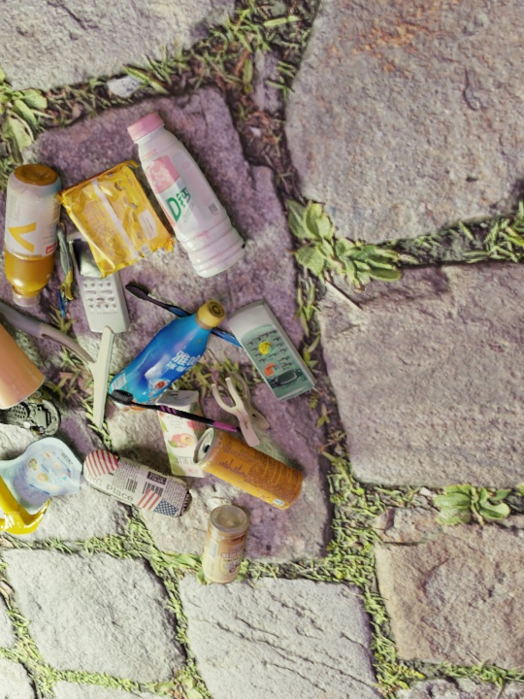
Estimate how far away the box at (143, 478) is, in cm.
129.6
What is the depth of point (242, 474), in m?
1.175
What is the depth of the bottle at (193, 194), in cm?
104.1
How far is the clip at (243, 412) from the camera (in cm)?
118.7
